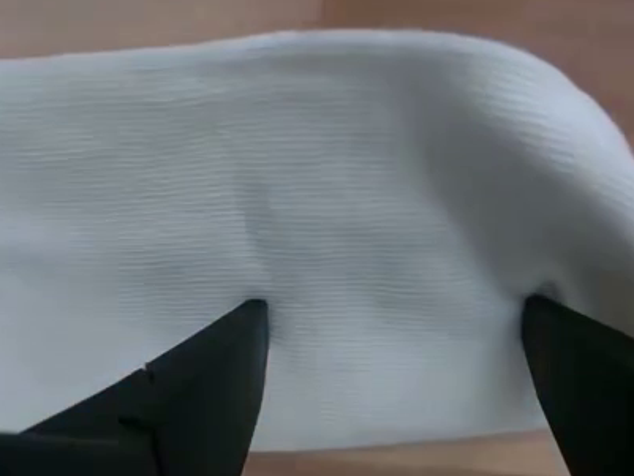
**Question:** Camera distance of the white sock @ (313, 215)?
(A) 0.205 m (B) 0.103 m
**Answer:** (B) 0.103 m

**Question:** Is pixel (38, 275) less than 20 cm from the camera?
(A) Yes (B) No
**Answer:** (A) Yes

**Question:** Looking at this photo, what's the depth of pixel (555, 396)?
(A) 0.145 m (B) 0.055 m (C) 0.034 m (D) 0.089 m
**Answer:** (D) 0.089 m

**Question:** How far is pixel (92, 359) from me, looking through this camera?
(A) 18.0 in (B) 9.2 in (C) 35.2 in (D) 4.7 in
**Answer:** (D) 4.7 in

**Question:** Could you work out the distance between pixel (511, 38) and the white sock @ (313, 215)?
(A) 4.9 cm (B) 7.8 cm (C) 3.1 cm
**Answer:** (A) 4.9 cm

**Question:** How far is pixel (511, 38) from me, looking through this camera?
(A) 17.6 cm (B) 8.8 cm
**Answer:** (B) 8.8 cm

